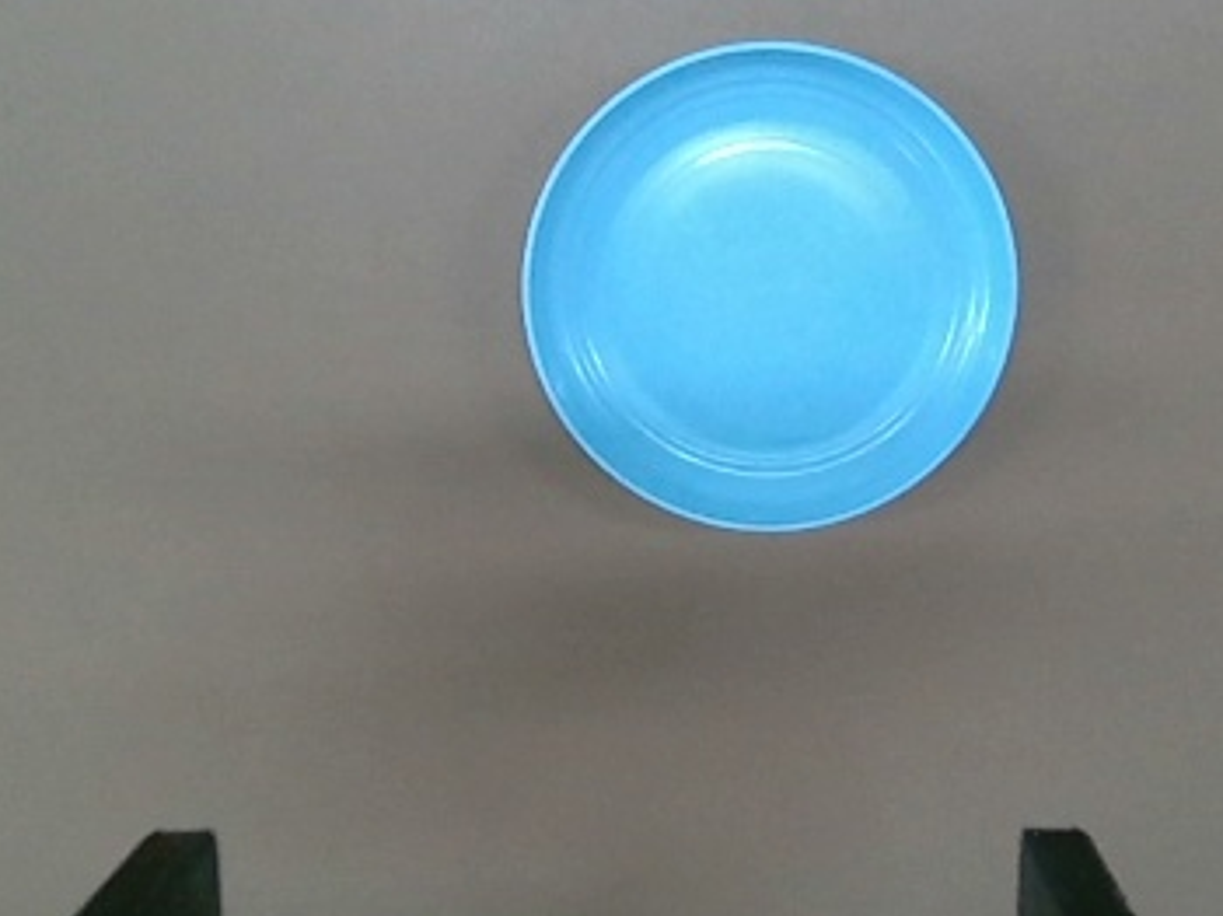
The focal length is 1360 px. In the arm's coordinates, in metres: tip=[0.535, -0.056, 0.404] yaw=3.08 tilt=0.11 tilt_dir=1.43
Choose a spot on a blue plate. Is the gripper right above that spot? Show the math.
Blue plate: at (773, 253)
Going straight down, the gripper lands at: (693, 303)
Error right in the image ≈ 0.034 m
Error up in the image ≈ 0.020 m
Image right, in the arm's axes = (cos(yaw), sin(yaw)) = (cos(3.08), sin(3.08)) = (-0.998, 0.062)
Image up, in the arm's axes = (-sin(yaw), cos(yaw)) = (-0.062, -0.998)
Move = error right * image right + error up * image up = 0.034 * (-0.998, 0.062) + 0.020 * (-0.062, -0.998) = (-0.035, -0.018) m
New position = tip + move = (0.535, -0.056) + (-0.035, -0.018) = (0.500, -0.074) m
Distance to move = sqrt((-0.035)^2 + (-0.018)^2) = 0.039 m
Lined up (within 0.02 m)? 0.039 >= 0.02, so no
